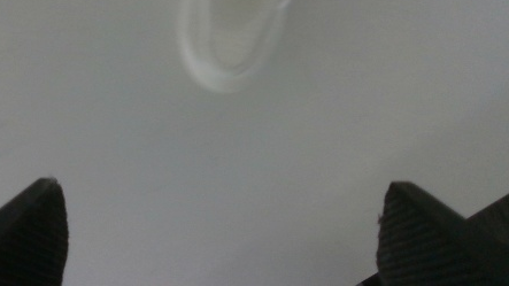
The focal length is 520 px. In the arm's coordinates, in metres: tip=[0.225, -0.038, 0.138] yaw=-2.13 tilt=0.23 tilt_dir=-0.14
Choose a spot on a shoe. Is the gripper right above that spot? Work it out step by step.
Shoe: pixel (238, 22)
Going straight down, the gripper lands at: (237, 104)
Offset right in the image ≈ 0.000 m
Offset up in the image ≈ 0.040 m
Image right, in the arm's axes = (cos(yaw), sin(yaw)) = (cos(-2.13), sin(-2.13)) = (-0.531, -0.848)
Image up, in the arm's axes = (-sin(yaw), cos(yaw)) = (0.848, -0.531)
Move = offset right * image right + offset up * image up = 0.000 * (-0.531, -0.848) + 0.040 * (0.848, -0.531) = (0.034, -0.021) m
Target = tip + move = (0.225, -0.038) + (0.034, -0.021) = (0.259, -0.059) m
Distance to move = sqrt(0.034^2 + (-0.021)^2) = 0.040 m
Lined up (within 0.02 m)? 0.040 >= 0.02, so no
